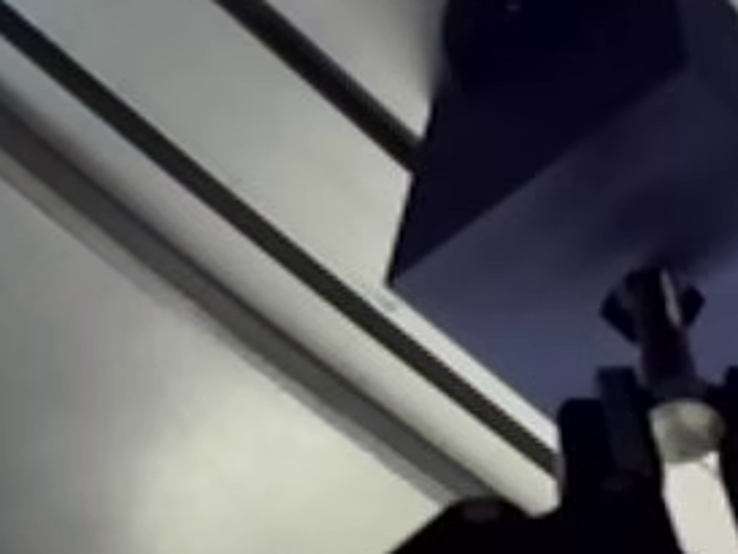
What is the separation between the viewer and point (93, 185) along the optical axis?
0.29m

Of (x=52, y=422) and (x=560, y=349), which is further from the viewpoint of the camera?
(x=52, y=422)

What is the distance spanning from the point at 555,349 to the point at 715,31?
0.235 feet

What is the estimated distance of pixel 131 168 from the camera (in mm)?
284

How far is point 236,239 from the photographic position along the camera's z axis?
0.964 feet

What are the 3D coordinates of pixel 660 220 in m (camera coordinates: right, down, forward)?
(0.052, -0.010, 0.181)

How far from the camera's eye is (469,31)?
0.750 feet

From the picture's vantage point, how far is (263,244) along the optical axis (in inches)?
11.61

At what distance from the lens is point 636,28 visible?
0.19m

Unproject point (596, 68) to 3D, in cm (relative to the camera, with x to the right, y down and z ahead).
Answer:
(4.2, -4.0, 19.0)

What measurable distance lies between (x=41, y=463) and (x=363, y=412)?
0.400ft

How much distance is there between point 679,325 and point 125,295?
17.2 cm

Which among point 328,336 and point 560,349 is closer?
point 560,349

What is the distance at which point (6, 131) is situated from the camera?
282 millimetres

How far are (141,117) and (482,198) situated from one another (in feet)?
0.41

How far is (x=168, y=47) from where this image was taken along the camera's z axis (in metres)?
0.26

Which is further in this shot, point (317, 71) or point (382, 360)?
point (382, 360)

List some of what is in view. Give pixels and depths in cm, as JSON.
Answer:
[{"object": "slim silvery bolt", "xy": [650, 317], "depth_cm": 18.1}]
